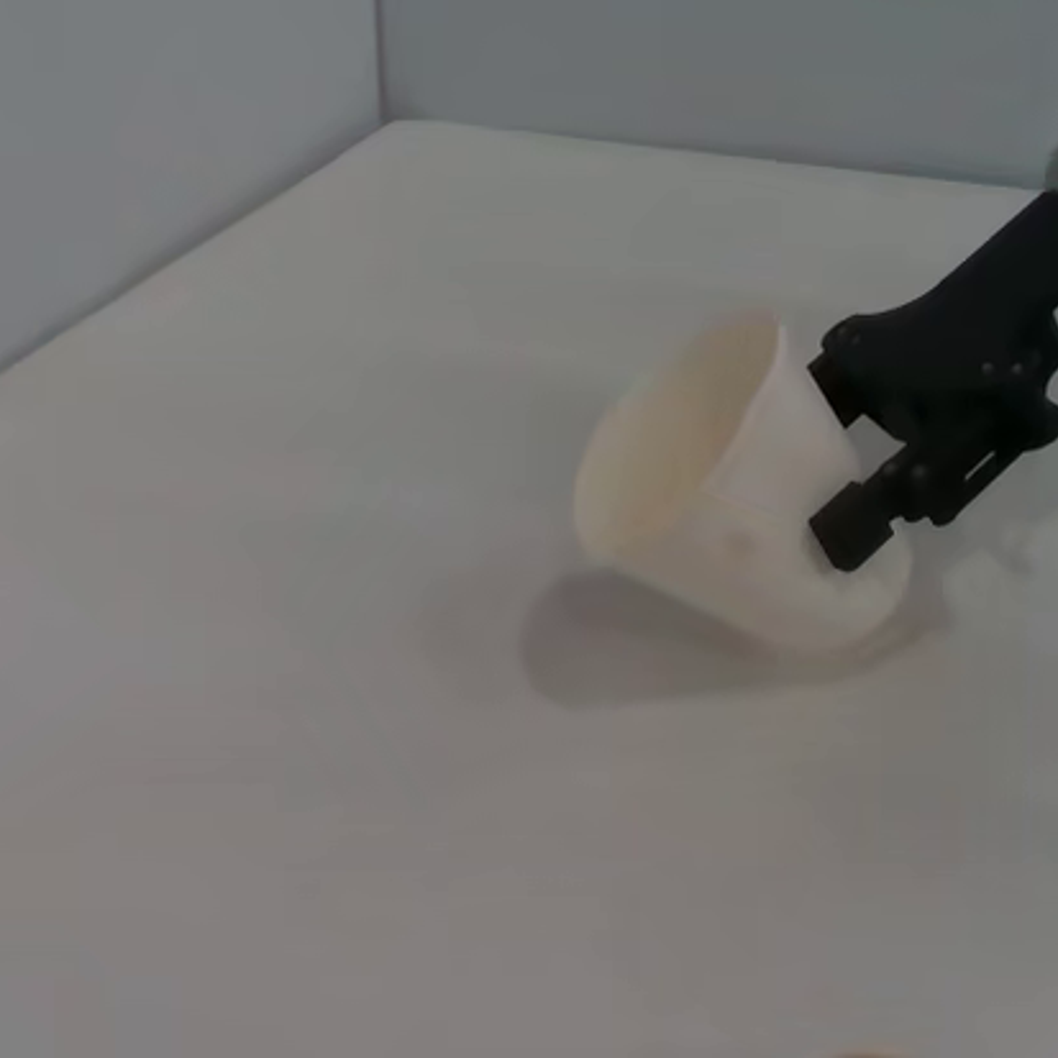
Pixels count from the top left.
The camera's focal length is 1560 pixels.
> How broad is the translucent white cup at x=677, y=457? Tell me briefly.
It measures about 73 mm.
